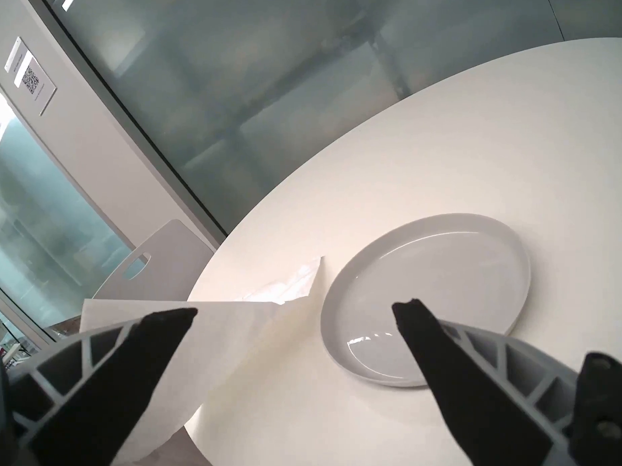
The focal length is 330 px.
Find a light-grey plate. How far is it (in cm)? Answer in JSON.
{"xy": [461, 263], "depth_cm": 27.9}
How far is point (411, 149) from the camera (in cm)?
55.0
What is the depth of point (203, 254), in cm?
124.9
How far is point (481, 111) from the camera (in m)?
0.51
